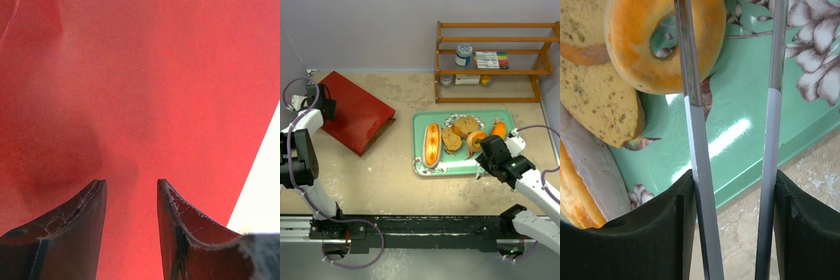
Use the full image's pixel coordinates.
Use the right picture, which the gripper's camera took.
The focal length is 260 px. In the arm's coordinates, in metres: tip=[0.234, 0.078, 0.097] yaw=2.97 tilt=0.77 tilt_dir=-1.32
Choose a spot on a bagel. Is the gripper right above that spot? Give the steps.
Bagel: at (640, 53)
Spot straight below the gripper: (735, 175)
Error right in the picture ≈ -0.077 m
Error up in the picture ≈ 0.073 m
Picture right, in the arm's axes = (cos(yaw), sin(yaw)) = (cos(2.97), sin(2.97)) = (-0.985, 0.171)
Picture up, in the arm's axes = (-sin(yaw), cos(yaw)) = (-0.171, -0.985)
Move = error right · picture right + error up · picture up = -0.077 · (-0.985, 0.171) + 0.073 · (-0.171, -0.985) = (0.063, -0.085) m
Goal = tip + move = (0.234, 0.078) + (0.063, -0.085) = (0.297, -0.007) m
Length of the move = √(0.063² + (-0.085)²) = 0.106 m
Lined up (within 0.02 m)? 0.106 ≥ 0.02, so no
